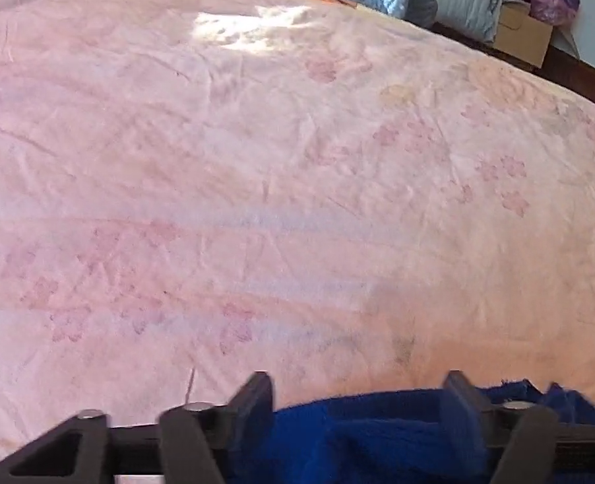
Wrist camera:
[INFO] d(the surface at (163, 325), the surface at (320, 339)): 7.5 cm
[INFO] the surface at (62, 280)-to-surface at (73, 4) depth gap: 18.8 cm
[INFO] depth to the surface at (320, 339): 23.2 cm
[INFO] range to the surface at (245, 90): 35.9 cm
[INFO] line length the surface at (62, 280) to the surface at (245, 90): 20.0 cm
[INFO] proximity winner the surface at (163, 325) vs the surface at (119, 2): the surface at (163, 325)
[INFO] the surface at (35, 201) depth from viewpoint: 26.0 cm
